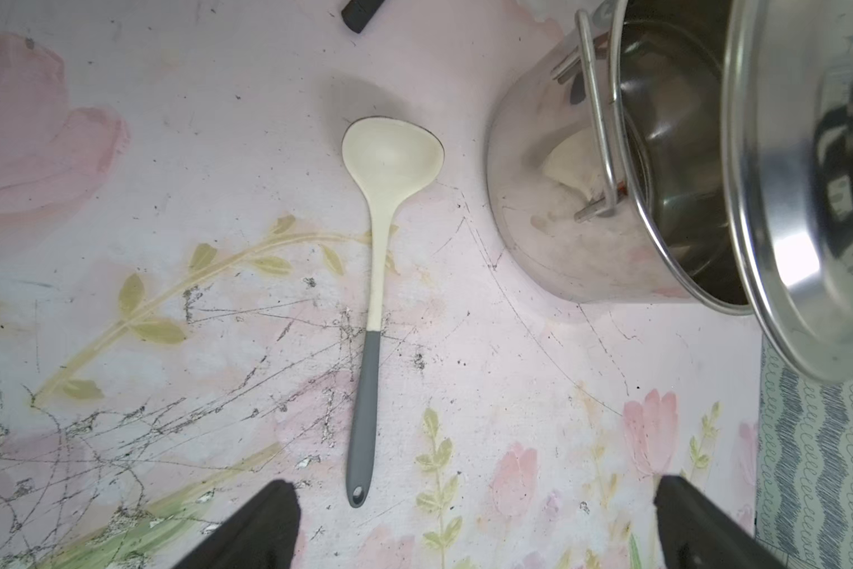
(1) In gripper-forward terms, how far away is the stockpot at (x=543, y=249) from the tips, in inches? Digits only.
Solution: 9.5
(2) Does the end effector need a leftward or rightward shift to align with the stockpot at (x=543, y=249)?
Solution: right
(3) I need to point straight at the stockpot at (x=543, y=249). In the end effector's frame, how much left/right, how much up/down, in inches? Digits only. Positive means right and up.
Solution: 2.3, -1.3
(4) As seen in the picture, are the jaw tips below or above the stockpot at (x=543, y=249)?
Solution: below
